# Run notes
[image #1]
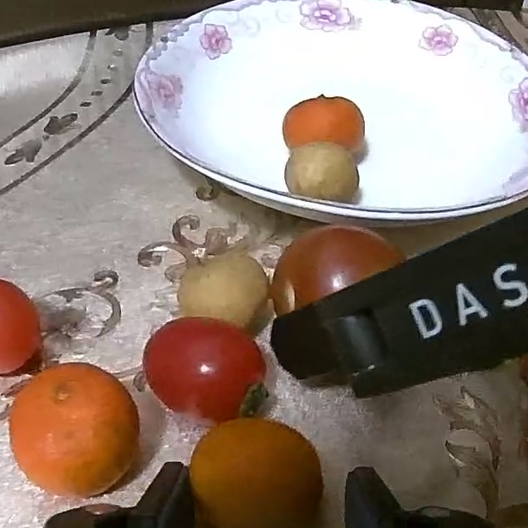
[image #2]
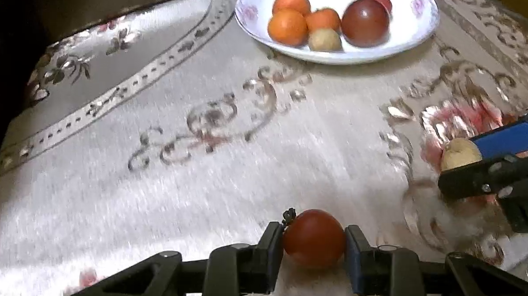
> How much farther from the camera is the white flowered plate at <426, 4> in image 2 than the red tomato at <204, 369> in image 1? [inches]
4.0
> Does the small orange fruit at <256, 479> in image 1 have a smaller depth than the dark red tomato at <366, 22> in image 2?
yes
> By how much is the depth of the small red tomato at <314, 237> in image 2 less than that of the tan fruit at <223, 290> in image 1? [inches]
1.9
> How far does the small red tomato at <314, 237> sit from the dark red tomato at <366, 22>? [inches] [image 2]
7.0
